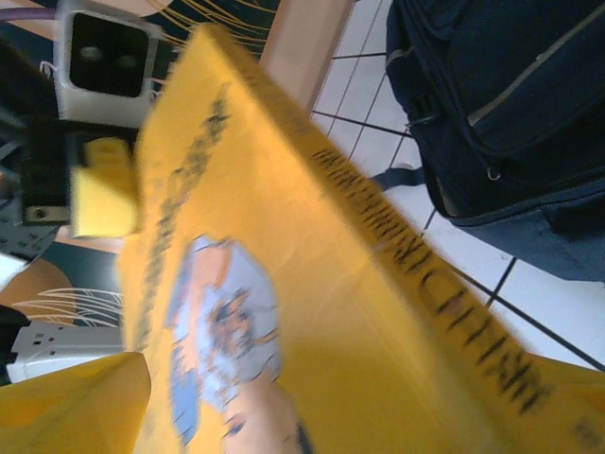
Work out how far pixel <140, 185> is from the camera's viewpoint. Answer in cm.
roughly 17.7 cm

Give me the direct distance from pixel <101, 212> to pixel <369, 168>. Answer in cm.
roughly 36.8 cm

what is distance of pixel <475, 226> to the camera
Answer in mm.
roughly 249 mm

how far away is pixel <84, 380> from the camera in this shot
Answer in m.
roughly 0.074 m

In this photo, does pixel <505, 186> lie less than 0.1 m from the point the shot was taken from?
no

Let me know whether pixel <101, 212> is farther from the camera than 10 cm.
yes

